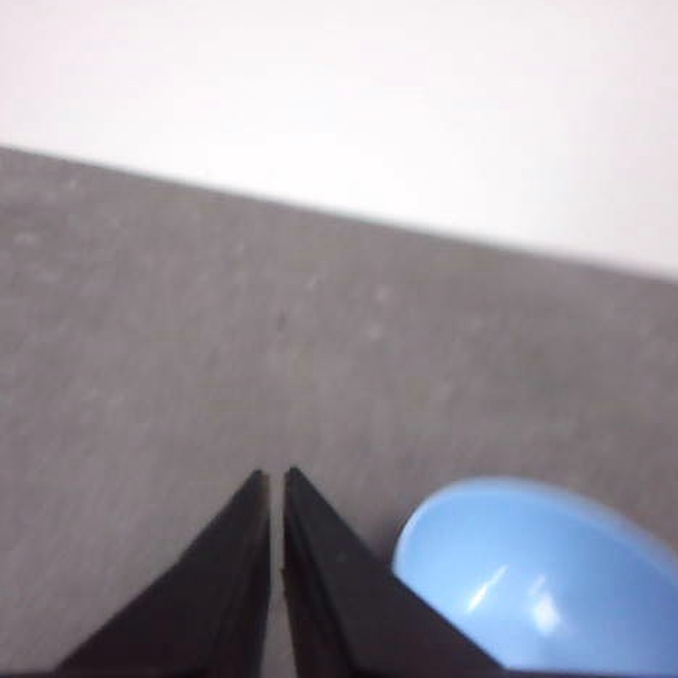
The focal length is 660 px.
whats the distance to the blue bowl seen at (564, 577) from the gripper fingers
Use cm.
About 24.0 centimeters.
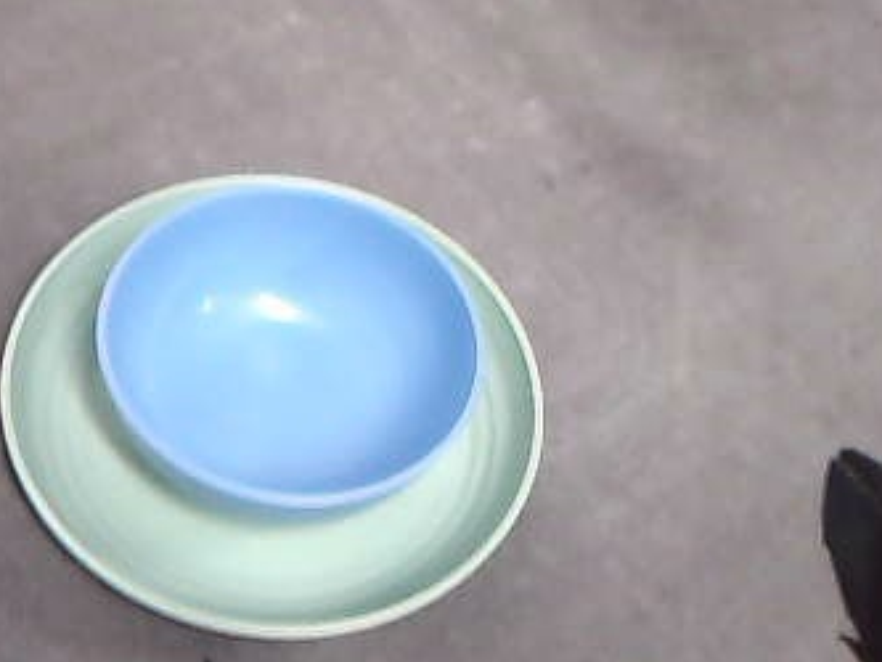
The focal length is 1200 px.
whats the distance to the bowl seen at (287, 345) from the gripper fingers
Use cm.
About 36.8 centimeters.
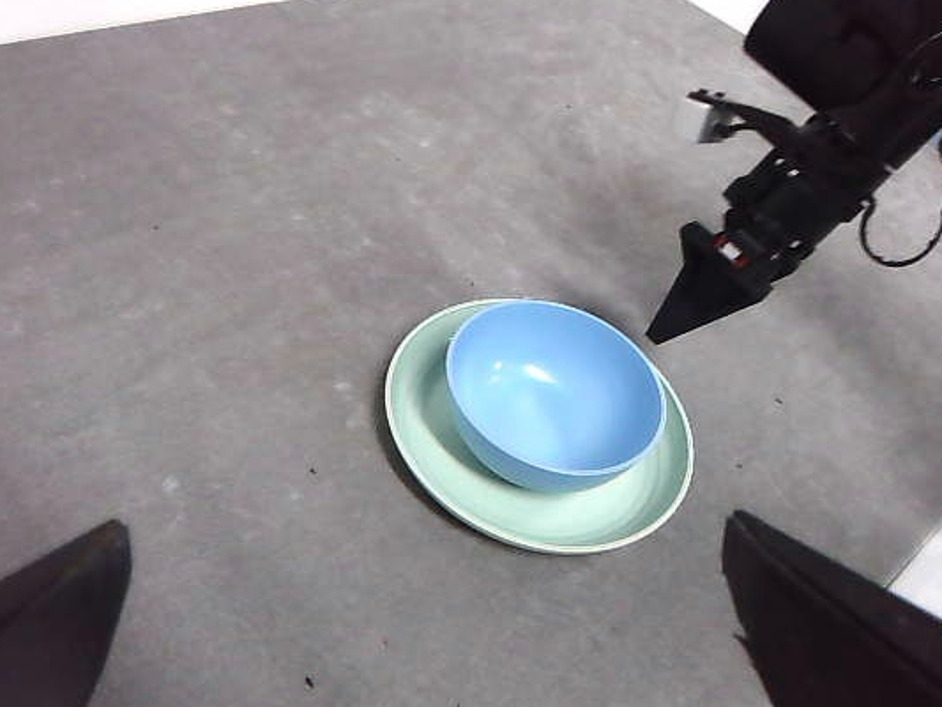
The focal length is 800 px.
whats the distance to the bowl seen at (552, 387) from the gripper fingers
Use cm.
About 42.4 centimeters.
